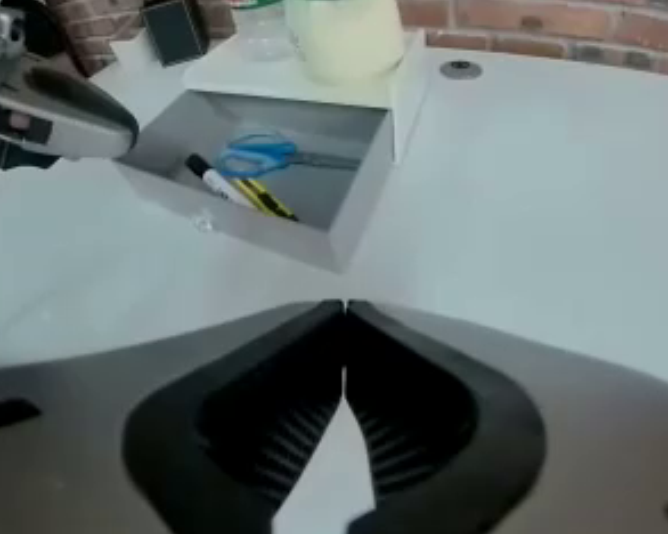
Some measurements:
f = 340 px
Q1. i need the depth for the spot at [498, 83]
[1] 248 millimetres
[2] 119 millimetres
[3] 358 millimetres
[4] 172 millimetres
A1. [3]

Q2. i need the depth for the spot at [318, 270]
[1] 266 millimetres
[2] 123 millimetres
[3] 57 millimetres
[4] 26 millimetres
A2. [1]

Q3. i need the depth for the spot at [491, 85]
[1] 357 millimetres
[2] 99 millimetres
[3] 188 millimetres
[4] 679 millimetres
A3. [1]

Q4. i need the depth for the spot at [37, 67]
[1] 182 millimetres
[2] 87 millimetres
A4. [1]

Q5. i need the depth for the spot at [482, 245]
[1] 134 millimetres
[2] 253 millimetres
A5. [2]

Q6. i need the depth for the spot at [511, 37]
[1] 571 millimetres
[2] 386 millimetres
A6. [2]

